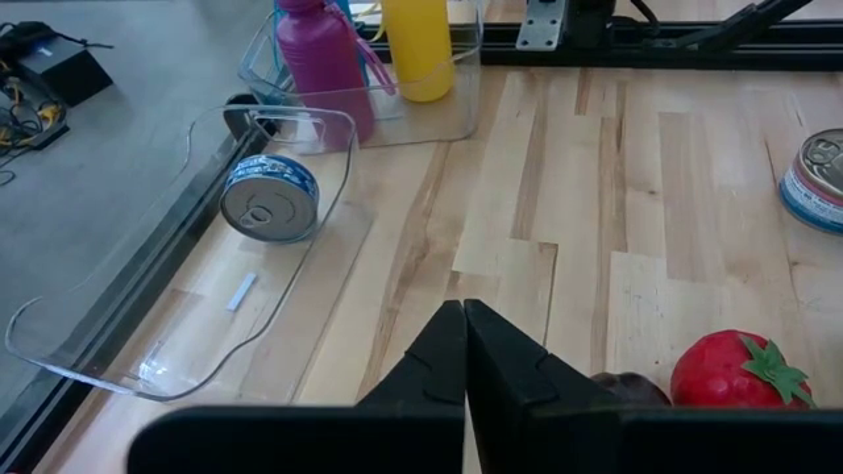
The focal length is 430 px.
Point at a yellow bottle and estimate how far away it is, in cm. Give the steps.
Pixel: (419, 61)
Edge pixels: (392, 52), (451, 46)
Apparent span = sqrt((451 - 392)**2 + (52 - 46)**2) = 59 px
True span ~ 6.7 cm
Distance from the camera = focal length * true span / apparent span = 430 * 6.7 / 59 = 48.8 cm
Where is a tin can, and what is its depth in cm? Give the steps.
Pixel: (270, 192)
Edge pixels: (223, 195), (318, 202)
Apparent span = sqrt((318 - 223)**2 + (202 - 195)**2) = 95 px
True span ~ 8.2 cm
Distance from the camera = focal length * true span / apparent span = 430 * 8.2 / 95 = 37.1 cm
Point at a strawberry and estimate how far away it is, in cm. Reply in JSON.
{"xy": [733, 373], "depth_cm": 23.7}
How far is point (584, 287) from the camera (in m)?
0.35
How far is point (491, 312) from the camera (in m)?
0.10
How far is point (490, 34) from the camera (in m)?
0.58
